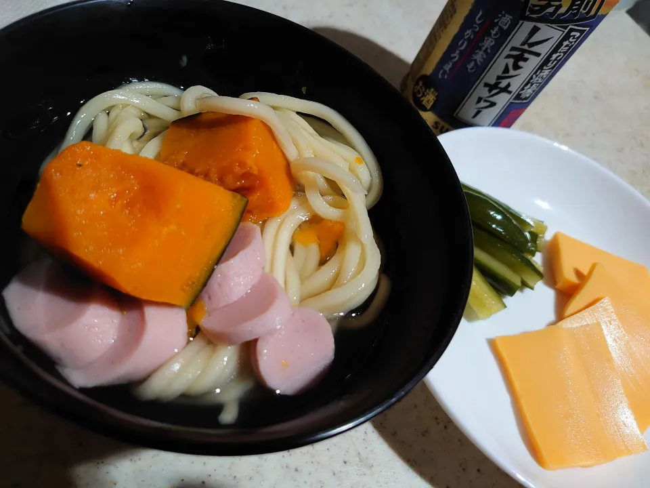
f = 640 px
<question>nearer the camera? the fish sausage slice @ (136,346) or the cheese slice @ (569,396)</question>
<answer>Should be the fish sausage slice.</answer>
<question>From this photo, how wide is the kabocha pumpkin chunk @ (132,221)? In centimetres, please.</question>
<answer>Approximately 4.4 cm.</answer>
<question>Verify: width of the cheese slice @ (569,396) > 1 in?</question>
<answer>Yes.</answer>
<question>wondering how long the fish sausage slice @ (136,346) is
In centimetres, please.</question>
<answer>My estimate is 4.6 cm.</answer>
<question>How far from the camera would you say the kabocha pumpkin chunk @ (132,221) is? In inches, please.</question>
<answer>Close to 8.5 in.</answer>
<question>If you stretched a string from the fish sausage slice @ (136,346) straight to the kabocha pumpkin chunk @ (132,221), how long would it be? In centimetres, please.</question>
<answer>About 4.4 cm, straight-line.</answer>
